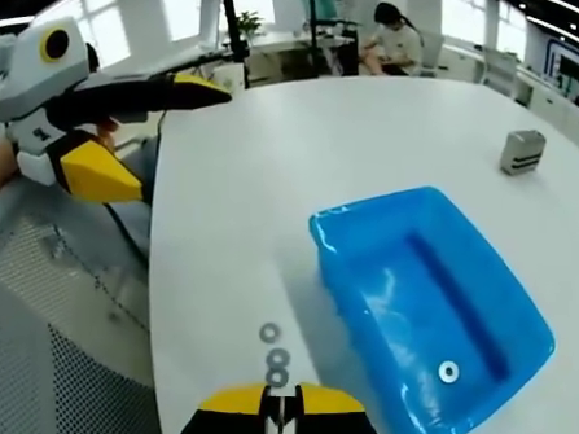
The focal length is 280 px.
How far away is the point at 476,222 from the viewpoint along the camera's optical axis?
25.2cm

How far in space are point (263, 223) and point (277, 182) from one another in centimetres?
7.1

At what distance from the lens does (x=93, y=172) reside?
0.098 meters

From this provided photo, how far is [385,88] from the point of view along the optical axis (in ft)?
2.011

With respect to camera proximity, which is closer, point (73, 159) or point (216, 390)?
point (73, 159)

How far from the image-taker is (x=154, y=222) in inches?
11.17

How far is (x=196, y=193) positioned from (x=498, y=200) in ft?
1.257

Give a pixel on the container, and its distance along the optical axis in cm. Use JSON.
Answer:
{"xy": [431, 301], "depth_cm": 18.7}

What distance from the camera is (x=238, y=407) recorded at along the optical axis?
0.238 feet

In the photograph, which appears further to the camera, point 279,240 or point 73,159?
point 279,240

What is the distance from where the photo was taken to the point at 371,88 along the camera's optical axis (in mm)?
608

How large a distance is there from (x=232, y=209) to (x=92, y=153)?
0.190 m

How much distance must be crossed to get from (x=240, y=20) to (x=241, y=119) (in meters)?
2.819

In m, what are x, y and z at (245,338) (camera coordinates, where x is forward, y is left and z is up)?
(0.179, 0.031, -0.086)

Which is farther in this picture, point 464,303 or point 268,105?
point 268,105

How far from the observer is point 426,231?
0.222 metres

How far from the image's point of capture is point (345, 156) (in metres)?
0.356

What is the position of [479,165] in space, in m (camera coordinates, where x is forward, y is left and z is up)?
(0.341, -0.290, 0.089)
